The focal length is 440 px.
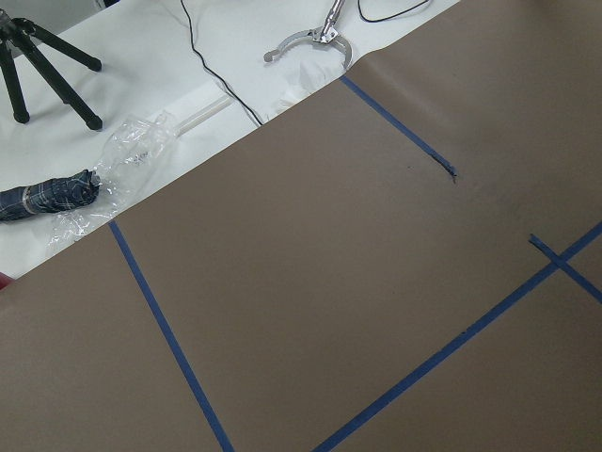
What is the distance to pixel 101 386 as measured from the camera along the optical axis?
49.9cm

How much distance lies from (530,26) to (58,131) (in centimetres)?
86.5

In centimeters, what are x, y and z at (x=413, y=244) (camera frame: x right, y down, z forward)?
(13.3, 1.9, 52.2)

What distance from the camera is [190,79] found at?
2.903ft

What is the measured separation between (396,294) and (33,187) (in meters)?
0.630

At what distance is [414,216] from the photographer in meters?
0.539

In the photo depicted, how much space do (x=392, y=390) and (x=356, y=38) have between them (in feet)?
2.253

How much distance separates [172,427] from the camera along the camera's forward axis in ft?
1.524

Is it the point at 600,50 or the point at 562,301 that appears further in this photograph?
the point at 600,50

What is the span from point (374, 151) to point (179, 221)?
11.13 inches

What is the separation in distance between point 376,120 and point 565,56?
0.287 metres

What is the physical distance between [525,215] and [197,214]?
413 millimetres

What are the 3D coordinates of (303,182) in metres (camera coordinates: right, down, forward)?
(0.003, -0.063, 0.591)

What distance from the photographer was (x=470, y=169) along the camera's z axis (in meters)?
0.559

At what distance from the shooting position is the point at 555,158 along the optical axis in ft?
1.791

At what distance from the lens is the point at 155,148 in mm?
793

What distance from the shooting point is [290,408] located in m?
0.455

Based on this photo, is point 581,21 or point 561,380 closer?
point 561,380

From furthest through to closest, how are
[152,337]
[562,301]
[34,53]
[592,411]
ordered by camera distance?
1. [34,53]
2. [152,337]
3. [562,301]
4. [592,411]

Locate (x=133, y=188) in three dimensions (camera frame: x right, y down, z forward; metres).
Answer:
(-0.290, -0.069, 0.754)

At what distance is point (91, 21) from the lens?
3.424 feet

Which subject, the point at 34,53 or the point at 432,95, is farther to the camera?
the point at 34,53

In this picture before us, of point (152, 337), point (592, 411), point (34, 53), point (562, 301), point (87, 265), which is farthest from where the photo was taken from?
point (34, 53)
